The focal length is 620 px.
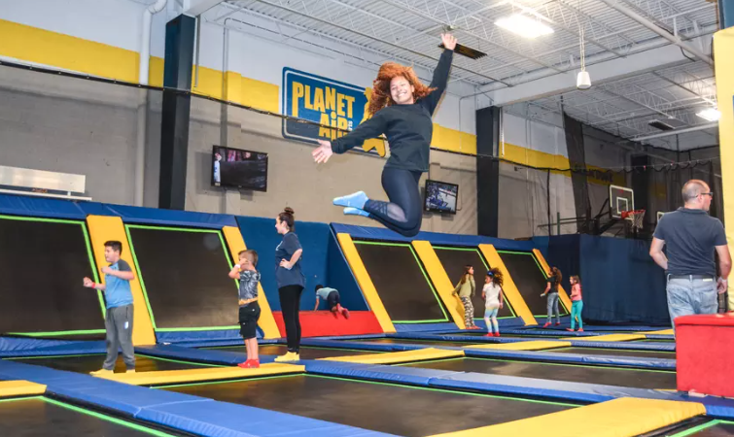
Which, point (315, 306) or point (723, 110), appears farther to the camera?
point (315, 306)

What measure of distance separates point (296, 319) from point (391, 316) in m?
3.60

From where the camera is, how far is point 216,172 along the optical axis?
848 centimetres

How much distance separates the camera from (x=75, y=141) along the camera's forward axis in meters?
7.75

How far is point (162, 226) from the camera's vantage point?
23.5 feet

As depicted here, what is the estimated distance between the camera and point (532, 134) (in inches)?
586

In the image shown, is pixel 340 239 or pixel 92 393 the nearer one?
pixel 92 393

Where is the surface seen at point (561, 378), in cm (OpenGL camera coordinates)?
(128, -105, -408)

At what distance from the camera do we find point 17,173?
6922 mm

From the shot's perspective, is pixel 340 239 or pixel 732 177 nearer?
pixel 732 177

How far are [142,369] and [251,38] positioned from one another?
22.7 feet

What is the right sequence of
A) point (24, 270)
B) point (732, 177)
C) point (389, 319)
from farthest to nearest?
1. point (389, 319)
2. point (24, 270)
3. point (732, 177)

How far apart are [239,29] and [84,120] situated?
3.23 metres

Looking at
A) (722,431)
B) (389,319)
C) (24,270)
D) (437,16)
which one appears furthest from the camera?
(437,16)

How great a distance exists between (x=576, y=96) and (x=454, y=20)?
5.26m

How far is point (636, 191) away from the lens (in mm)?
12641

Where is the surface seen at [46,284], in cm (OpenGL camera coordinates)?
(-311, -64, -600)

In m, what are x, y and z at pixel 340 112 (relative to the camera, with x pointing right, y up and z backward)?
(-0.47, 1.92, -11.18)

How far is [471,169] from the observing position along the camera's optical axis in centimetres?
1082

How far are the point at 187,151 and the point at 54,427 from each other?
19.5 ft

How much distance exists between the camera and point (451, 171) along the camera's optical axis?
10.5 m

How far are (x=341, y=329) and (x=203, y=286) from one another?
1.78m

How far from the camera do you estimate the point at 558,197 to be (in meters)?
11.7
